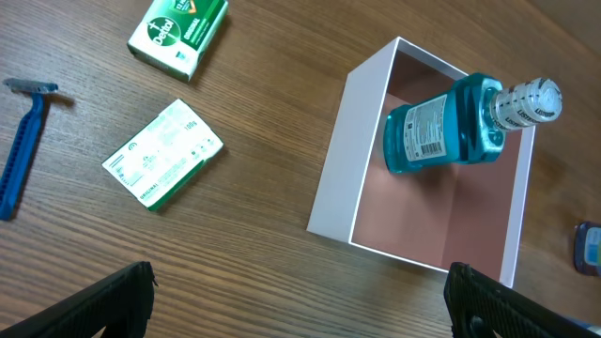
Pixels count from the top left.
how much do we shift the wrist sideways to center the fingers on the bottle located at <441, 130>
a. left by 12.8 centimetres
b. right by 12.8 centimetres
b
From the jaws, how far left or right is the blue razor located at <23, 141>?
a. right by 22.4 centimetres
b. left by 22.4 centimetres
b
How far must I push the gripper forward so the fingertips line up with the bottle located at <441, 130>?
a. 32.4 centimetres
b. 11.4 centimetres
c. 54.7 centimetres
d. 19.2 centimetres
d
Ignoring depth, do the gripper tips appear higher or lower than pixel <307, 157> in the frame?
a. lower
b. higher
a
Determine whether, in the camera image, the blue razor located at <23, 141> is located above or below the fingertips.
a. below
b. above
b
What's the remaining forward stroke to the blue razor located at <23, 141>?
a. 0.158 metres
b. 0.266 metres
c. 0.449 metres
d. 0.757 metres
a
